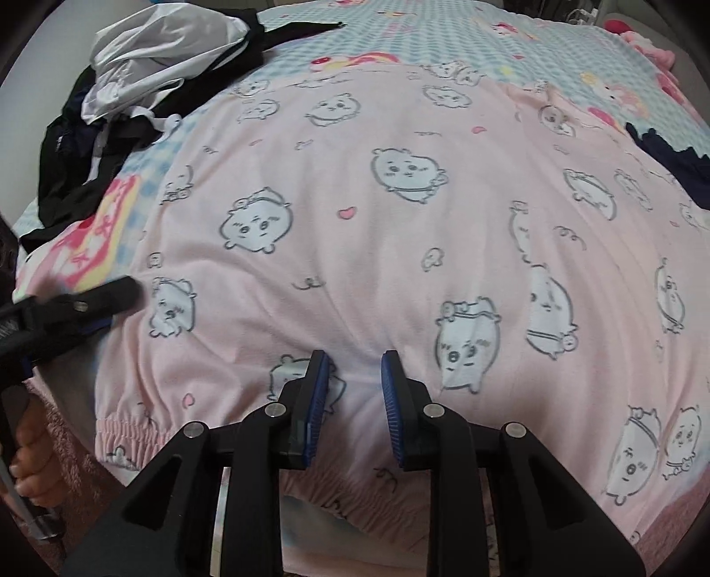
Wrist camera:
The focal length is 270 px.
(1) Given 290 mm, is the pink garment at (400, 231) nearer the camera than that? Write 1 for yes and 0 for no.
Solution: 1
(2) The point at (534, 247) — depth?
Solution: 103 mm.
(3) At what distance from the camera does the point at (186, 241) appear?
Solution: 131 mm.
